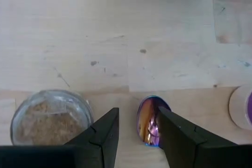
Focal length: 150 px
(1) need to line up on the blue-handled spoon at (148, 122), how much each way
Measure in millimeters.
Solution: 10 mm to the right; 11 mm down.
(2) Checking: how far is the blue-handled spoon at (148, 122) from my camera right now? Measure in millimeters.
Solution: ~116 mm.
